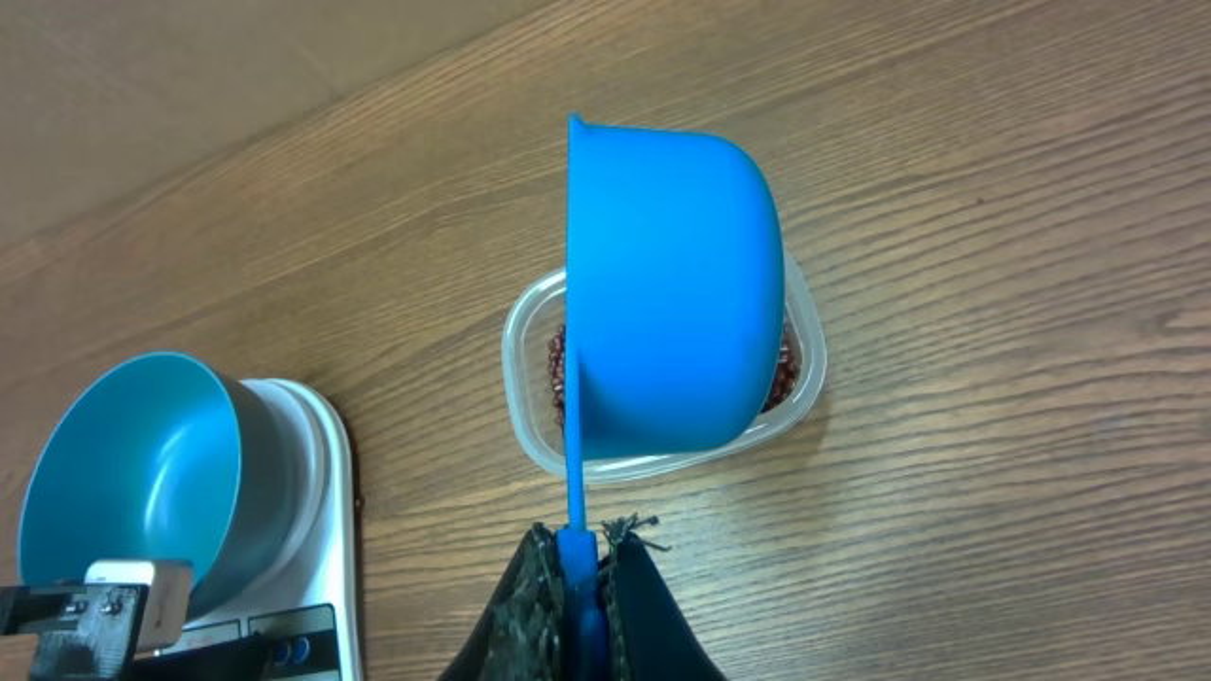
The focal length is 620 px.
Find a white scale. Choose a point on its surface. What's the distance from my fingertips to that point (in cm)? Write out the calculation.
Where the fingertips would meet: at (598, 563), depth ≈ 9.5 cm
White scale: at (296, 606), depth ≈ 38.6 cm
Forward = object depth − fingertip depth = 38.6 − 9.5 = 29.1 cm
Right of the fingertips ≈ -19.2 cm
Down from the fingertips ≈ 13.5 cm
Total distance = √(forward² + right² + down²) = √(29.1² + (-19.2)² + 13.5²) = 37.4 cm
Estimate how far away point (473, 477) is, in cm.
39.7
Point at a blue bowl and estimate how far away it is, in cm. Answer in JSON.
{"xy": [161, 483], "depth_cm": 42.1}
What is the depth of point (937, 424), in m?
0.32
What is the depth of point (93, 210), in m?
0.61
